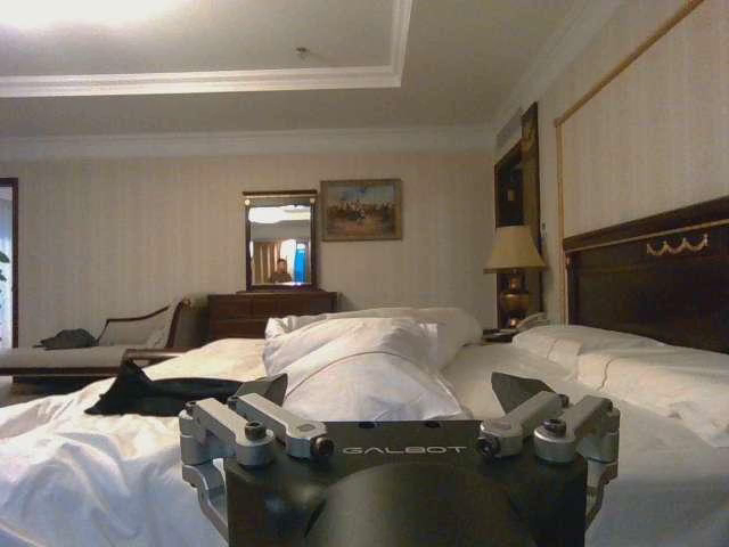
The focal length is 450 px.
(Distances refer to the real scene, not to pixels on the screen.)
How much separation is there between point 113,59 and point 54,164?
5.733 ft

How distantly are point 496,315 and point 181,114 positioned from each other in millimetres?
3275

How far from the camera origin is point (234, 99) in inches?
138.86

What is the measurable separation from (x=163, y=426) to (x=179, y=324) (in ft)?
9.51

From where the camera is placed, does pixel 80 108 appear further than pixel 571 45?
Yes

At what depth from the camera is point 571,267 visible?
98.64 inches

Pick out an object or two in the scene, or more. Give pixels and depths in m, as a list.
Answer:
- clothes (148, 391): 1.103 m

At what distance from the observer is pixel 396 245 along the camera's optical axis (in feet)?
13.82

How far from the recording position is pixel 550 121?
2.90m

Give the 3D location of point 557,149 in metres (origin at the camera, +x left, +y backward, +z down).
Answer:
(-1.191, -2.777, -0.799)

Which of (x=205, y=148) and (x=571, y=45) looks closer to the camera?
(x=571, y=45)

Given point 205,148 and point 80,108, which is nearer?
point 80,108

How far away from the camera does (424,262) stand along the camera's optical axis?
420.5 cm

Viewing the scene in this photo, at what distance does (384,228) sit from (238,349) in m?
2.43

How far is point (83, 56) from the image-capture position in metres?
3.06

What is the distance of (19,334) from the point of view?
421.4cm

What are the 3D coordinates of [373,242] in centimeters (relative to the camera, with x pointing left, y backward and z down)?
(-7.4, -421.6, -34.3)

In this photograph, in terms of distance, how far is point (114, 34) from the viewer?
2.81 metres
